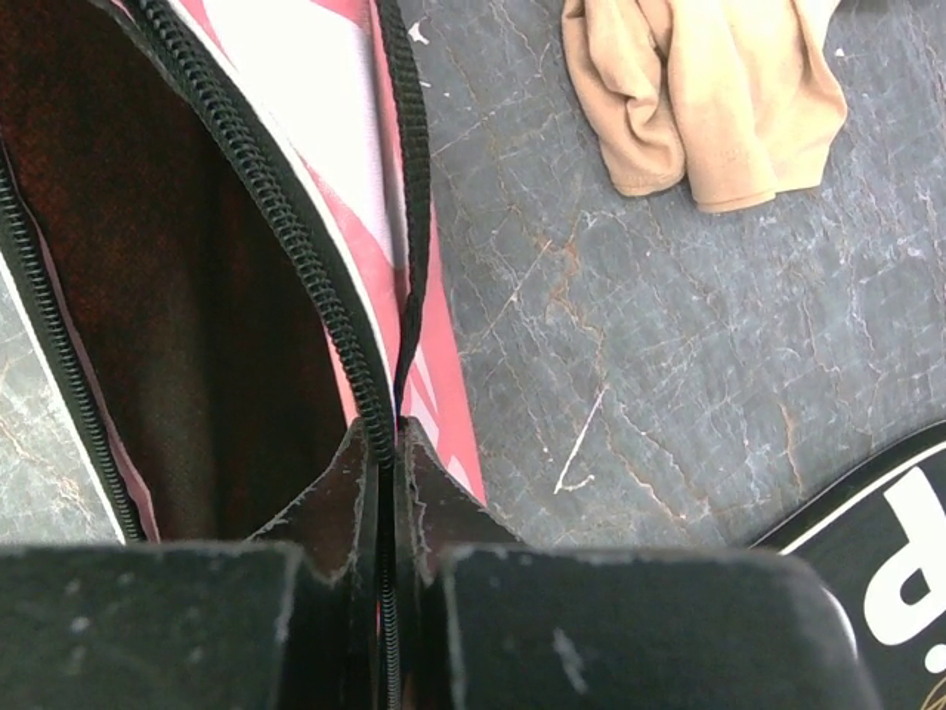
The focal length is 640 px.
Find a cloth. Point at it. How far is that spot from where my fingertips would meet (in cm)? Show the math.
Where the fingertips would meet: pixel (389, 429), depth ≈ 15.0 cm
Cloth: pixel (710, 95), depth ≈ 29.5 cm
Ahead = object depth - fingertip depth = 29.5 - 15.0 = 14.5 cm
Right of the fingertips ≈ 14.8 cm
Down from the fingertips ≈ -13.8 cm
Distance = √(ahead² + right² + down²) = √(14.5² + 14.8² + (-13.8)²) = 24.9 cm
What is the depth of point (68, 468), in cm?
32.0
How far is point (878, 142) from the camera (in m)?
0.358
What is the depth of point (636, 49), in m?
0.293
